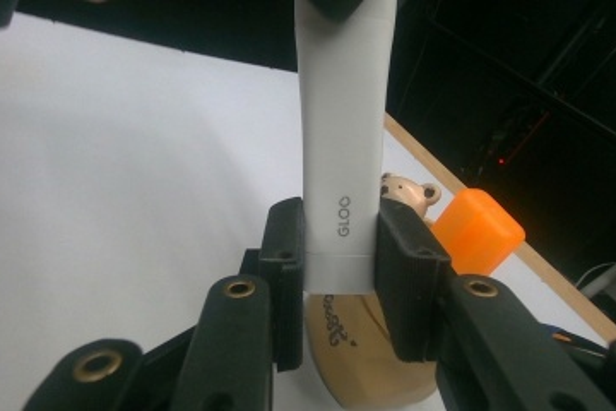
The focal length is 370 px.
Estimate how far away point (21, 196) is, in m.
0.205
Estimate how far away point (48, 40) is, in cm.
34.2
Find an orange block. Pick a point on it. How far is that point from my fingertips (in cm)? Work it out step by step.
Where the fingertips would meet: pixel (329, 227), depth: about 11.2 cm
Orange block: pixel (478, 228), depth: about 12.6 cm
Ahead = object depth - fingertip depth = 12.6 - 11.2 = 1.4 cm
Right of the fingertips: about 5.2 cm
Down from the fingertips: about 0.1 cm
Straight-line distance = sqrt(ahead^2 + right^2 + down^2) = sqrt(1.4^2 + 5.2^2 + 0.1^2) = 5.4 cm
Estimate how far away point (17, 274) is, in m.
0.172
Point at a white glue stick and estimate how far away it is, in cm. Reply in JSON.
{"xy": [343, 129], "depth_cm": 8.5}
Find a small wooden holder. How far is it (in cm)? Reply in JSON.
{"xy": [363, 358], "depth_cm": 16.5}
